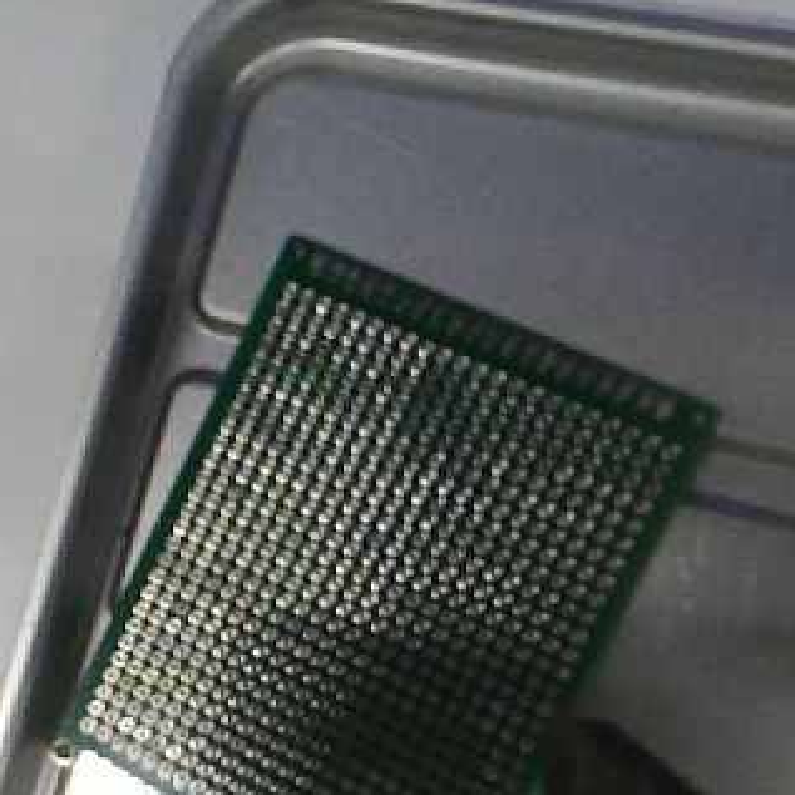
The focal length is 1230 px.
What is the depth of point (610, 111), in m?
0.162
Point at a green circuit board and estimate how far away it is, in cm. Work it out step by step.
Pixel: (412, 522)
Opposite edges: (172, 494), (575, 696)
Size in the image = sqrt((575 - 172)^2 + (696 - 494)^2) = 451 px
True size ≈ 5.9 cm
Depth = focal length * true size / size in the image = 1230 * 5.9 / 451 = 16.1 cm
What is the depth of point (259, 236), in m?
0.174
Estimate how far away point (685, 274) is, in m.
0.158
